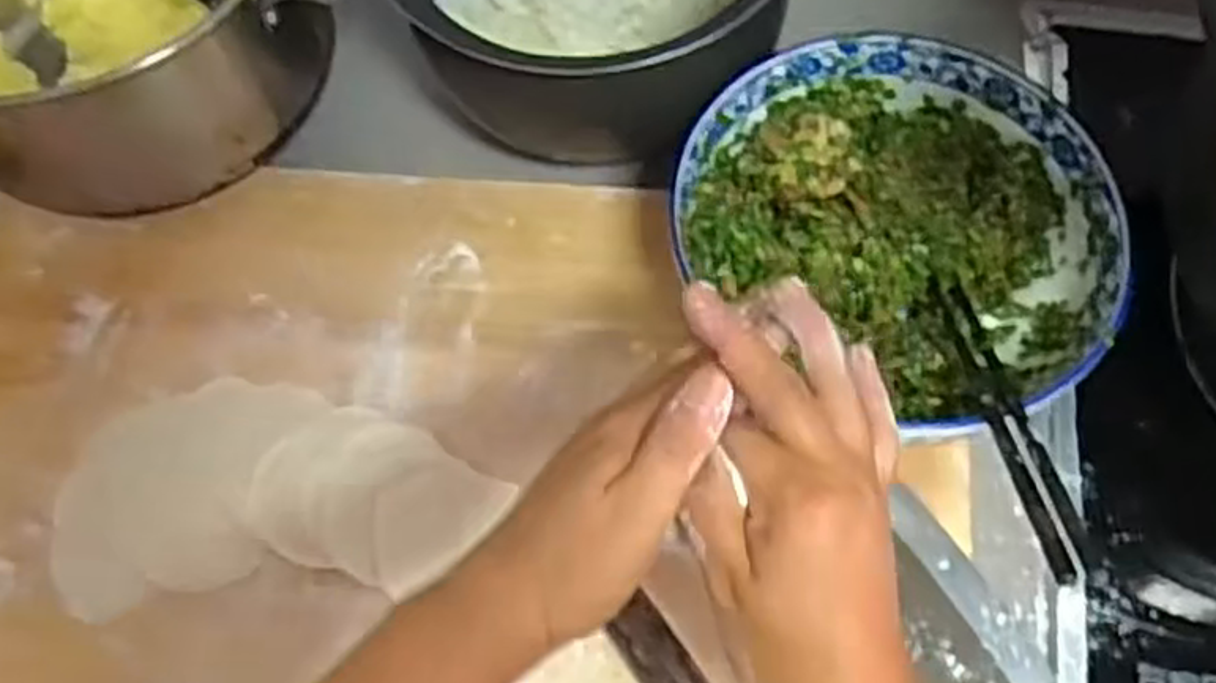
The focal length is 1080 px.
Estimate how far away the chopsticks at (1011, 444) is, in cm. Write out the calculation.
Edge pixels: (944, 280), (1081, 584)
True size: about 15.3 cm
Size in the image = sqrt((1081 - 944)^2 + (584 - 280)^2) = 333 px
Distance = focal length * true size / size in the image = 1080 * 15.3 / 333 = 49.6 cm
